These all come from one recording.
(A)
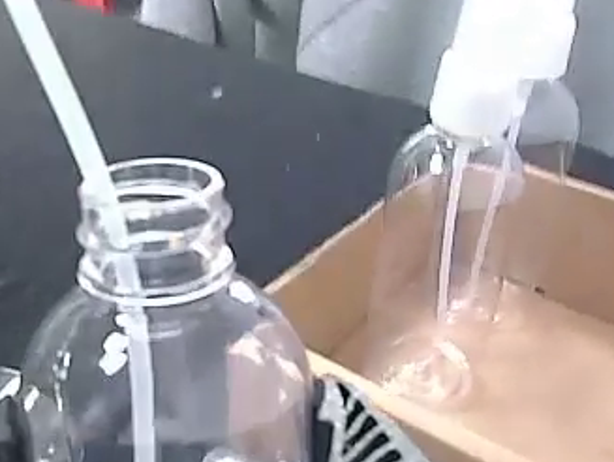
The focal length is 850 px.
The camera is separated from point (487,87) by 25 cm.
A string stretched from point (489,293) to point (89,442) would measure 21 cm.
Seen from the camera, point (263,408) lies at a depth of 12 cm.
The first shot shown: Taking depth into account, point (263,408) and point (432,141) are 17 cm apart.
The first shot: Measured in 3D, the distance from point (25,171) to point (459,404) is 26 cm.
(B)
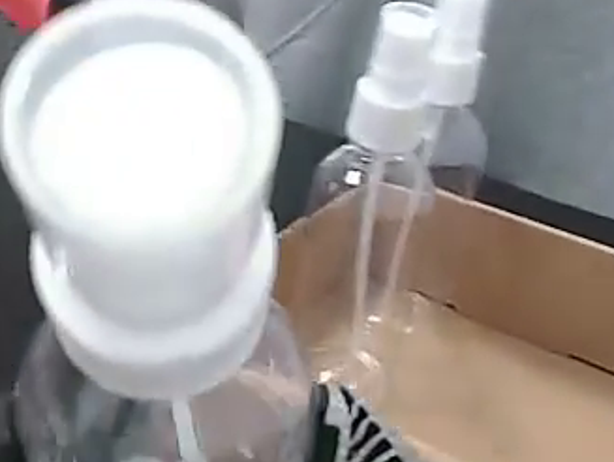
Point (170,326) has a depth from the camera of 9 cm.
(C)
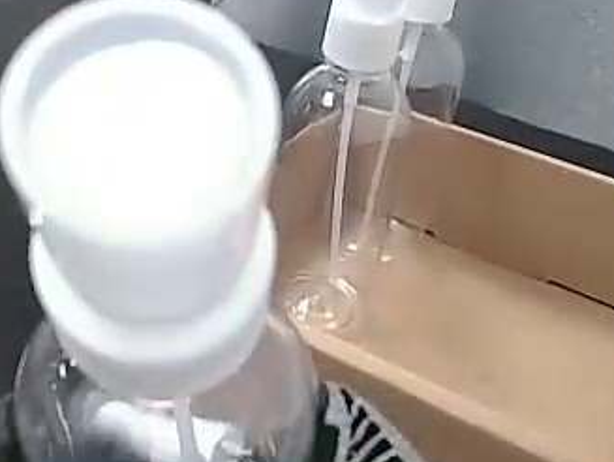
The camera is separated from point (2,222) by 36 cm.
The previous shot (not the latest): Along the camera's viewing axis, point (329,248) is 30 cm out.
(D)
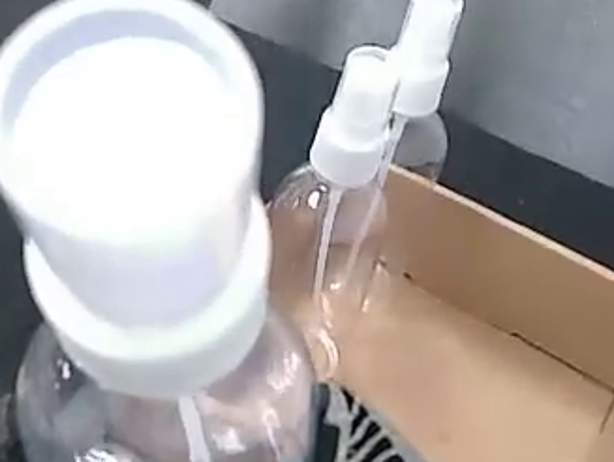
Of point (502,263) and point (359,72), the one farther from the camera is point (502,263).
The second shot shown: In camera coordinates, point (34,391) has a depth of 11 cm.
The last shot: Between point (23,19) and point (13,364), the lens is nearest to point (13,364).
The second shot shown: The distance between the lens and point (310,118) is 70 cm.
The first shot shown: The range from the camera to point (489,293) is 30 cm.
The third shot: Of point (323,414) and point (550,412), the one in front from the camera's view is point (323,414).
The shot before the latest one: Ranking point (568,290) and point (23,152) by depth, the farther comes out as point (568,290).
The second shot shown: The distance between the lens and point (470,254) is 36 cm.
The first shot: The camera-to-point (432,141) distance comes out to 27 cm.
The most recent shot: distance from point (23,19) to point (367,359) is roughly 31 cm
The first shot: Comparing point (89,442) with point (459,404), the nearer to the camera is point (89,442).
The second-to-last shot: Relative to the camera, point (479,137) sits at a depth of 34 cm.
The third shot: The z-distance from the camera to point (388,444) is 11 cm.
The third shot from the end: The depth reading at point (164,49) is 8 cm.
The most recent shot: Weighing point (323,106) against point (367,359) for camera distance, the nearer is point (367,359).
